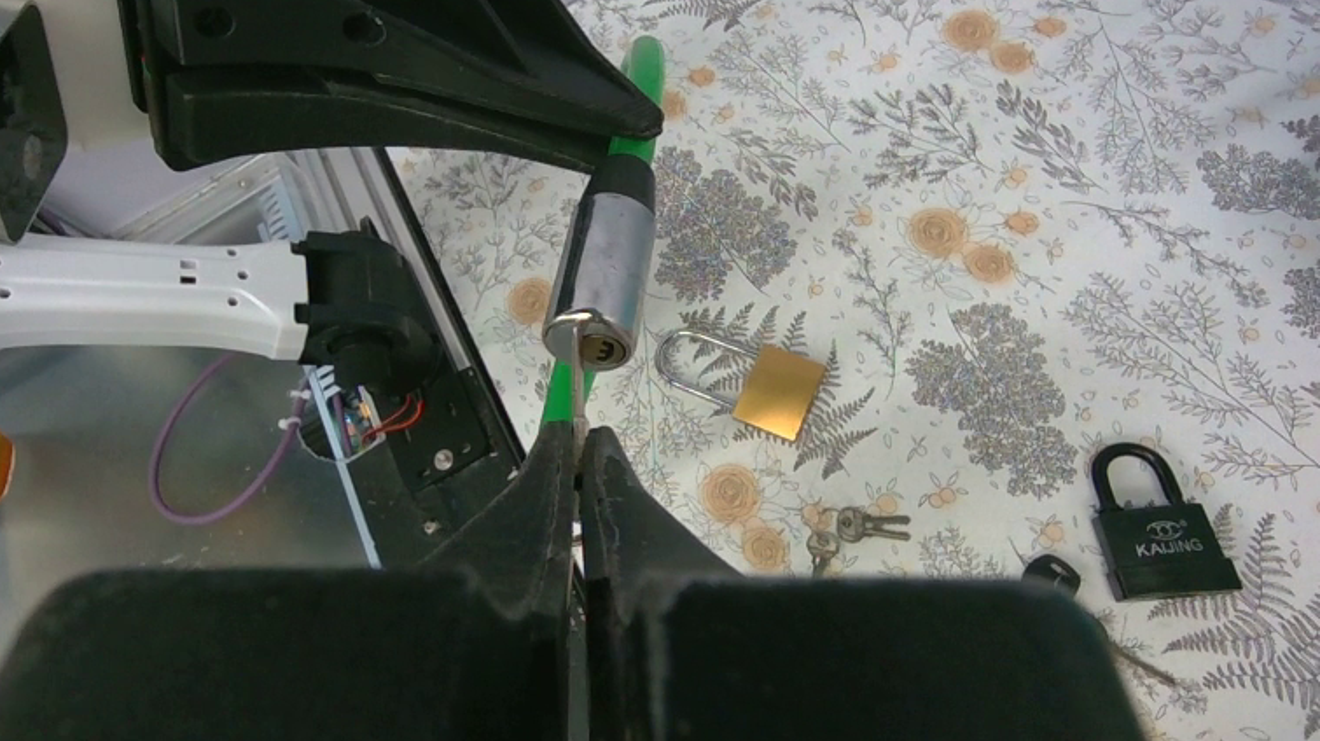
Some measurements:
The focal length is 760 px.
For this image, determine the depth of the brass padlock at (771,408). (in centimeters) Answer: 50.3
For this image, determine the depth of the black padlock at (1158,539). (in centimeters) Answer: 41.2
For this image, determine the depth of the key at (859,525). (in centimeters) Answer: 47.8
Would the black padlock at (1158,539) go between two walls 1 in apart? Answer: Nope.
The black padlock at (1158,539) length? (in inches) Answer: 3.4
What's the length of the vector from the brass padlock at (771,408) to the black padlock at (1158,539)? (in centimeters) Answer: 22.2
